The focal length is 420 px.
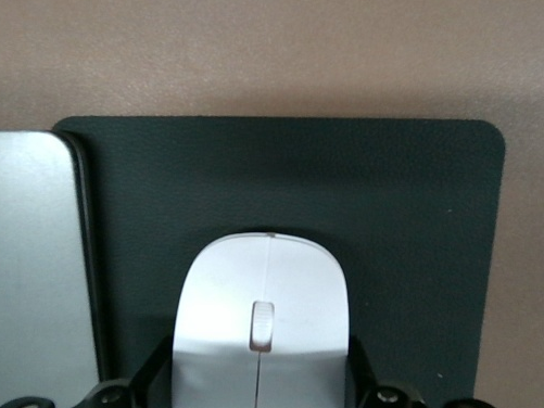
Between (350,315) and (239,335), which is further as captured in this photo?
(350,315)

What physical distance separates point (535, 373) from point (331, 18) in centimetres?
16.1

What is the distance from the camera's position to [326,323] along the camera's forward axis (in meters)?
0.14

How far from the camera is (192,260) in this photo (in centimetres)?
15.9

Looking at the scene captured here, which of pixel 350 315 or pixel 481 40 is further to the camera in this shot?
pixel 350 315

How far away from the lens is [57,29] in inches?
5.72

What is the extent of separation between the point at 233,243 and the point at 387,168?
6.1 centimetres

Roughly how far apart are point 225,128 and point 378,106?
2.14 inches

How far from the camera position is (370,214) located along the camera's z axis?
15.4 centimetres

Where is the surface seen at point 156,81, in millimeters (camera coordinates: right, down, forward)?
(-40, -42, 148)

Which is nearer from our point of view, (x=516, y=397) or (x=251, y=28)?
(x=251, y=28)

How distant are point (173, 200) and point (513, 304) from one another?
0.14 metres

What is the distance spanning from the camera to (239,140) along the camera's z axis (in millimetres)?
150

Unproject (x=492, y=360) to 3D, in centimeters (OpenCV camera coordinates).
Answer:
(8.9, 6.4, 16.5)

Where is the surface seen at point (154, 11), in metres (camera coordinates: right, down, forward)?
(-0.039, -0.065, 0.143)

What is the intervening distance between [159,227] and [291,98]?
6.7 centimetres

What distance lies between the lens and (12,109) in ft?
0.49

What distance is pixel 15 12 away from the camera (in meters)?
0.14

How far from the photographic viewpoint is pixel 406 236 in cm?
15.5

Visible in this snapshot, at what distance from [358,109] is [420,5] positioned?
39mm

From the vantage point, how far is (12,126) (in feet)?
0.50
